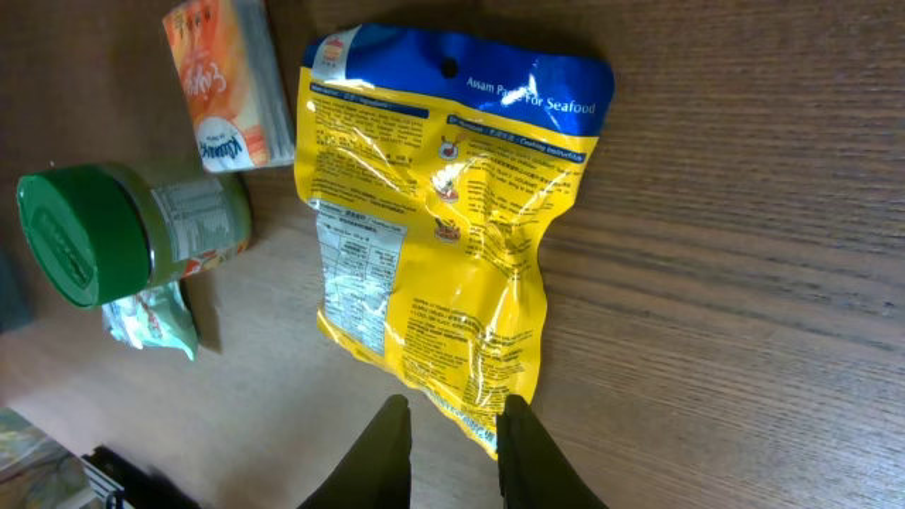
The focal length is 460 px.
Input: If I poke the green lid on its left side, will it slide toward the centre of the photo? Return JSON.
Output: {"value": "yes"}
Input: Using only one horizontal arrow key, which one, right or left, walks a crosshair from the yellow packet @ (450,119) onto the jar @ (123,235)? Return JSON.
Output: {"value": "left"}
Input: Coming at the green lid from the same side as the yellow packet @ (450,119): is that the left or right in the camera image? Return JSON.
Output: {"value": "right"}
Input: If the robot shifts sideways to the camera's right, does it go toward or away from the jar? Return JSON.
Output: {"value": "away from"}
